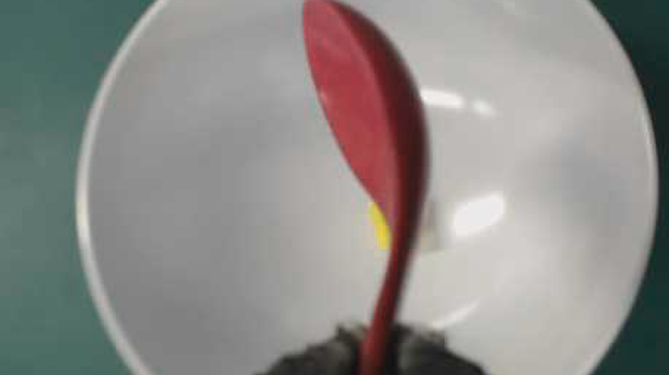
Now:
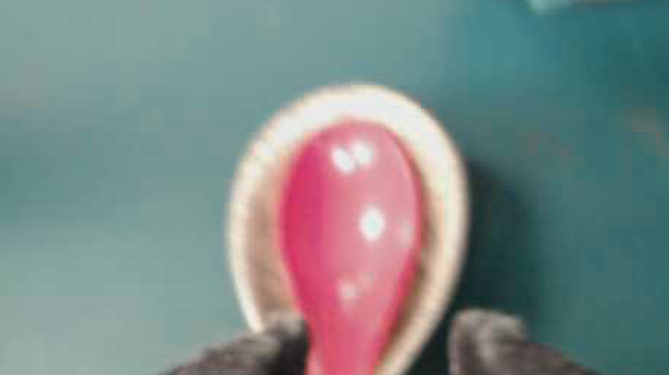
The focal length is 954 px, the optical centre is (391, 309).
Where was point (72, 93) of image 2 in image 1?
out of view
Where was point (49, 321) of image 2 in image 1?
out of view
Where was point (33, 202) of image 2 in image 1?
out of view
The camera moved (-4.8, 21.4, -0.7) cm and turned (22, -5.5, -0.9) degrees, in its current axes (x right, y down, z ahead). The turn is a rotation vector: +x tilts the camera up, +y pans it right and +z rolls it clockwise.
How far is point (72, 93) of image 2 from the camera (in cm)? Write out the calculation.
In image 1: out of view, so can't triangulate
Estimated depth: about 32.4 cm
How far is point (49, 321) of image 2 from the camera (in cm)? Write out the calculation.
In image 1: out of view, so can't triangulate
Estimated depth: about 28.8 cm
